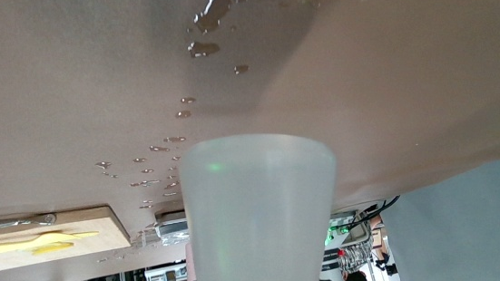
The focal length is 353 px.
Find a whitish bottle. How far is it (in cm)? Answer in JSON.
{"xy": [256, 239], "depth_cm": 12.6}
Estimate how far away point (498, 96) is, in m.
0.401
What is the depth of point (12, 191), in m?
0.342
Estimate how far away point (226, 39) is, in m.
0.195
